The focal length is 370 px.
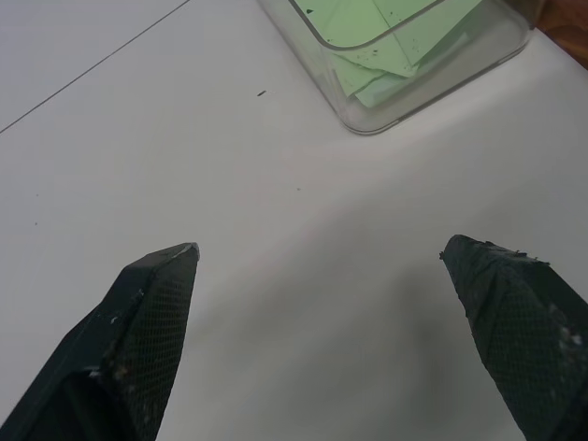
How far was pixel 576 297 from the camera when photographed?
66mm

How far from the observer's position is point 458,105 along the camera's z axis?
0.17 m

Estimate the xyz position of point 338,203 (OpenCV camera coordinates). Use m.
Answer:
(0.020, -0.008, 0.167)

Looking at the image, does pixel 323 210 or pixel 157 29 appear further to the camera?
pixel 157 29

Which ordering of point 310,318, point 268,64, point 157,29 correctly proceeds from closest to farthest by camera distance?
1. point 310,318
2. point 268,64
3. point 157,29

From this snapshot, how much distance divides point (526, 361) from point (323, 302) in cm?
8.6

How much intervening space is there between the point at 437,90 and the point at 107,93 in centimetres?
20.4

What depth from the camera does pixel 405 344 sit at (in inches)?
4.86

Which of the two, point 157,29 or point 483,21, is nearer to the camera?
point 483,21

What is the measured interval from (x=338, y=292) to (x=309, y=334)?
0.067 ft

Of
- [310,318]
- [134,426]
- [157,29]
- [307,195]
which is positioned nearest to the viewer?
[134,426]

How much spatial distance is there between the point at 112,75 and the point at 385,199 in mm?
204

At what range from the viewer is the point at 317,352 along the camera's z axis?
0.14 metres

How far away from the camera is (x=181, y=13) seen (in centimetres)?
24.7

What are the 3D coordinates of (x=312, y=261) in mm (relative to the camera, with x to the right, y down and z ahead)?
(8, 18, 159)

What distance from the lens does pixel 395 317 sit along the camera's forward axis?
132 millimetres

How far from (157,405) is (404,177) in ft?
0.43

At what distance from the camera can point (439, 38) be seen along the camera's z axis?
14.5 centimetres

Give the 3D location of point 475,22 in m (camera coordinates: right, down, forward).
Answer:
(0.075, -0.082, 0.150)

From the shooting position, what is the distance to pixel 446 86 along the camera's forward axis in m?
0.17

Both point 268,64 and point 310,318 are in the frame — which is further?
point 268,64

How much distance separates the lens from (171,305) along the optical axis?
0.08 meters

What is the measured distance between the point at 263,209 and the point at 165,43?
5.79 inches
